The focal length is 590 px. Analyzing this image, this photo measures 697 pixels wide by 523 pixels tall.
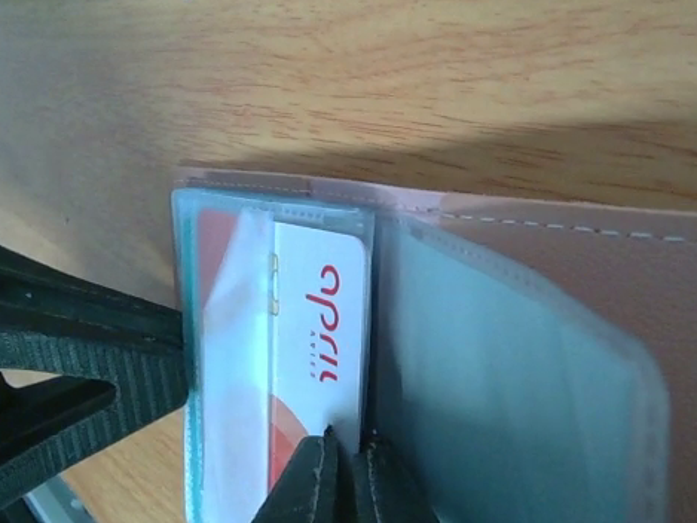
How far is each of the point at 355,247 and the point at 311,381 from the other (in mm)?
28

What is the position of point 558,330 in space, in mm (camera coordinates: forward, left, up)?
(85, -30, -10)

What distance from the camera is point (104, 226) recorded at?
0.196m

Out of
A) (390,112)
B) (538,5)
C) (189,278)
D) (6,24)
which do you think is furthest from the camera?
(6,24)

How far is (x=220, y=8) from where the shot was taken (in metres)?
0.134

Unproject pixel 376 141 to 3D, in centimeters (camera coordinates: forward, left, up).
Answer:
(10.6, -0.5, 2.2)

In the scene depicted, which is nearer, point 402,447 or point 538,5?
point 538,5

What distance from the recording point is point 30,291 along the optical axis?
140 mm

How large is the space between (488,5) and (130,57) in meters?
0.118

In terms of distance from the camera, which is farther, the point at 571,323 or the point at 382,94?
the point at 382,94

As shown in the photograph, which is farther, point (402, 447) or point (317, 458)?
point (402, 447)

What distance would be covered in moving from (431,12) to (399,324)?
0.053m

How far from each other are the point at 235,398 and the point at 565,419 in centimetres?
7.3

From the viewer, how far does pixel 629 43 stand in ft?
0.245

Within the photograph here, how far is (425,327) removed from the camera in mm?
100

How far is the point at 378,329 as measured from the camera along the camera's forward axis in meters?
0.108

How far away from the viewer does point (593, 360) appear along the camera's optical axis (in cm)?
8.2

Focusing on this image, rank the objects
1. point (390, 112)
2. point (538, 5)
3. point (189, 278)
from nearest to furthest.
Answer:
1. point (538, 5)
2. point (390, 112)
3. point (189, 278)

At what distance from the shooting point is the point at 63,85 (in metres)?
0.205

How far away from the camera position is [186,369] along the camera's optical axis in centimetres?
14.4

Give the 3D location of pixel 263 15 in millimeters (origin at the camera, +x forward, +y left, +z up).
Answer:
(124, 18, 52)

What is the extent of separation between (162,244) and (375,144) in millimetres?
87

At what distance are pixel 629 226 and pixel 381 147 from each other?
1.78 inches
